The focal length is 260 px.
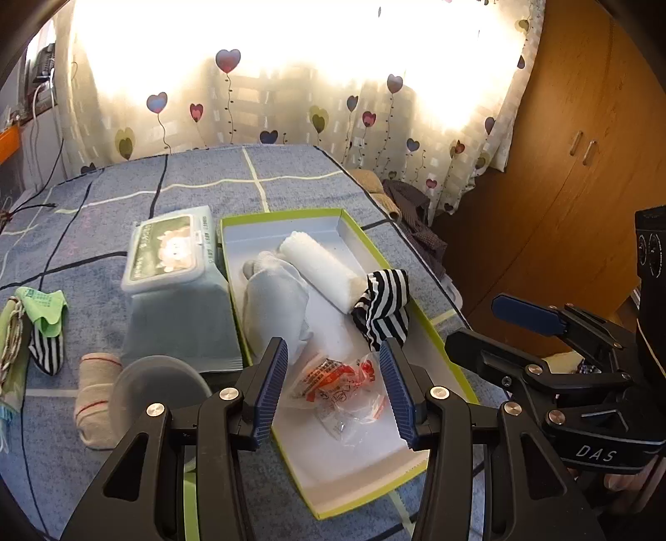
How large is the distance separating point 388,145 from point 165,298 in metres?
0.806

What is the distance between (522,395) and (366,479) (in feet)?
0.434

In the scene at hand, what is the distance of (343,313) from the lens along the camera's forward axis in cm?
24.3

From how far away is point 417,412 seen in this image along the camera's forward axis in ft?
0.233

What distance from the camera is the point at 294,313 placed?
189 mm

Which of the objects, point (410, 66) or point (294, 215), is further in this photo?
point (410, 66)

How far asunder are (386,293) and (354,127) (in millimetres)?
604

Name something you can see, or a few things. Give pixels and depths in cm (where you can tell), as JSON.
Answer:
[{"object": "wipes pack", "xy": [175, 283], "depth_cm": 14.2}, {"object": "clear snack packet", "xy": [337, 387]}, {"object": "white roll", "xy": [321, 270], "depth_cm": 24.6}, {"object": "green-rimmed box", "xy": [416, 341], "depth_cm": 22.8}, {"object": "sock", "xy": [383, 308], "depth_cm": 20.1}, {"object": "bed", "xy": [291, 174], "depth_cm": 42.1}]

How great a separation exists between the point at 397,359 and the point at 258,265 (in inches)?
5.31

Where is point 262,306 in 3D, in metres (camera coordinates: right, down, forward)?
(-0.049, 0.020, 0.178)

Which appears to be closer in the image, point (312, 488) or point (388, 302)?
point (312, 488)

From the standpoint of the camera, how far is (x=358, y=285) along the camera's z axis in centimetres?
24.1

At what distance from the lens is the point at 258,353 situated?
175 mm

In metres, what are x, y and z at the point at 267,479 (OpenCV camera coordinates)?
(-0.044, 0.138, 0.132)

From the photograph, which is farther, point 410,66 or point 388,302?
point 410,66

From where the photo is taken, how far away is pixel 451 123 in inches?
25.63

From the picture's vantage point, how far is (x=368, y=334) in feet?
0.674

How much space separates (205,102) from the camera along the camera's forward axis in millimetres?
430
